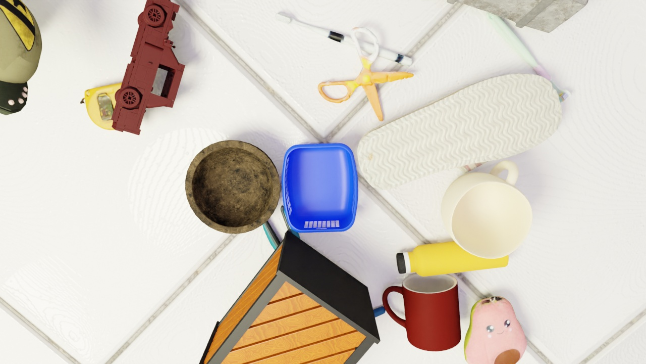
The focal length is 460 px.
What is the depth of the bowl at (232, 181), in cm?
61.4
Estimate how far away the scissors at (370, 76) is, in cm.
59.8
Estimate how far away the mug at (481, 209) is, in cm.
58.8
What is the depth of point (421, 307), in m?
0.603
